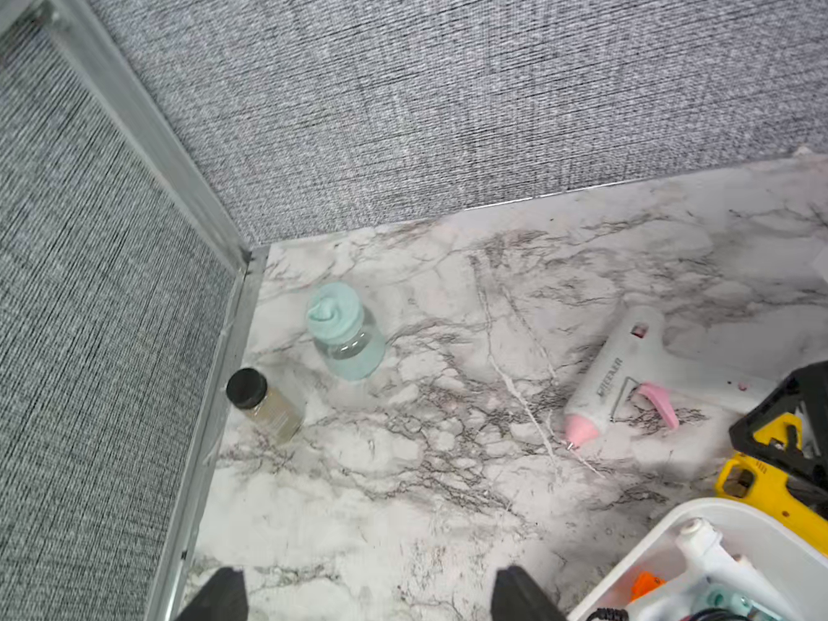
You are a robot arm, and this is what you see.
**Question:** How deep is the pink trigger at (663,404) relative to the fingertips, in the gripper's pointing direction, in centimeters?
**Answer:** 26.7 centimeters

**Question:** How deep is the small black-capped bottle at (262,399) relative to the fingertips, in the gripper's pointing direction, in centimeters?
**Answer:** 31.1 centimeters

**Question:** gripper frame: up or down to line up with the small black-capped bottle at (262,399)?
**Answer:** Down

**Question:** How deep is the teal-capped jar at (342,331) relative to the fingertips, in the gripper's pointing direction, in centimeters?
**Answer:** 35.0 centimeters

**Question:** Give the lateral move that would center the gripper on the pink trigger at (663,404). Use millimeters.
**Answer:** 286 millimeters right

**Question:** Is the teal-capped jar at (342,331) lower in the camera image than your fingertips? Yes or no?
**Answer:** No

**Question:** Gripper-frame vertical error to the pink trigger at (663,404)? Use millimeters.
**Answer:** 132 millimeters down

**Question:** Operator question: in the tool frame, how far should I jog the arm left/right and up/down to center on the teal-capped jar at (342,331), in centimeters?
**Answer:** 1.9 centimeters left; 9.9 centimeters down

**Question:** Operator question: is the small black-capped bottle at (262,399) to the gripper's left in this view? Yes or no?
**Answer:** Yes

